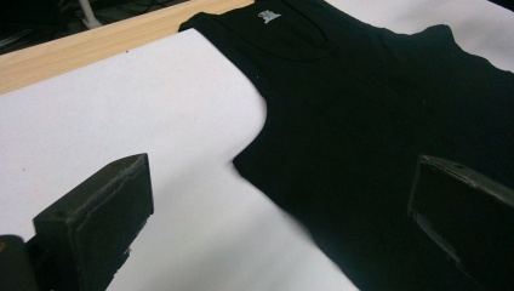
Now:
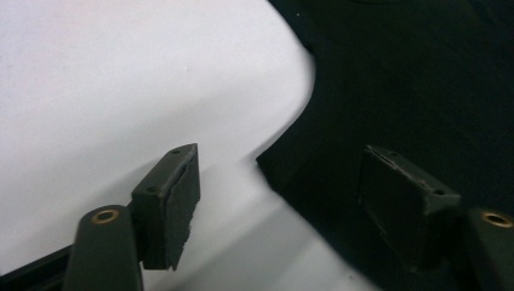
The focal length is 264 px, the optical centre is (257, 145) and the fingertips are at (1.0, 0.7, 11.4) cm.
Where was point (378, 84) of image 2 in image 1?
[307, 113]
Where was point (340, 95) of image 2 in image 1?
[281, 123]
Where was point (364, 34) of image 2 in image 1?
[300, 83]
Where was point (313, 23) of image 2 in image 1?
[267, 81]
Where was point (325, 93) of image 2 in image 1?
[272, 123]
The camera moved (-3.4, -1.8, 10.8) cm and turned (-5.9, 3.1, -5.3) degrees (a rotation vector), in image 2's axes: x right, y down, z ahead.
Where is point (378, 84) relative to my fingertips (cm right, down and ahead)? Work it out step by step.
Same point in image 1: (307, 113)
Lens distortion: small
Without the rotation = (307, 113) rotated by (5.9, -3.1, 5.3) degrees = (297, 90)
Disparity in x = 297 − 378 = -81 px
Pixels from centre = 297 − 257 = 40 px
Depth = (focal length × move right − pixels from centre × move ahead) ÷ disparity = (264 × (-3.4) − 40 × 10.8) ÷ (-81) = (-897.6 − 432) ÷ (-81) = -1329.6 ÷ (-81) = 16.4 cm
Right of the camera = (x − centre x) × depth ÷ focal length = (378 − 257) × 16.4 ÷ 264 = 7.5 cm
Down from the camera = (y − centre y) × depth ÷ focal length = (84 − 145) × 16.4 ÷ 264 = -3.8 cm
From the fingertips = (right, down, depth) − fingertips = (7.5, -3.8, 16.4) − (1.0, 0.7, 11.4) = (6.5, -4.5, 5.0) cm
Between the fingers? no
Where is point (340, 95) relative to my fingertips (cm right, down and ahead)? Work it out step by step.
Same point in image 1: (281, 123)
Lens distortion: small
Without the rotation = (281, 123) rotated by (5.9, -3.1, 5.3) degrees = (270, 97)
Disparity in x = 270 − 340 = -70 px
Pixels from centre = 270 − 257 = 13 px
Depth = (focal length × move right − pixels from centre × move ahead) ÷ disparity = (264 × (-3.4) − 13 × 10.8) ÷ (-70) = (-897.6 − 140.4) ÷ (-70) = -1038 ÷ (-70) = 14.8 cm
Right of the camera = (x − centre x) × depth ÷ focal length = (340 − 257) × 14.8 ÷ 264 = 4.7 cm
Down from the camera = (y − centre y) × depth ÷ focal length = (95 − 145) × 14.8 ÷ 264 = -2.8 cm
From the fingertips = (right, down, depth) − fingertips = (4.7, -2.8, 14.8) − (1.0, 0.7, 11.4) = (3.7, -3.5, 3.4) cm
Between the fingers? no
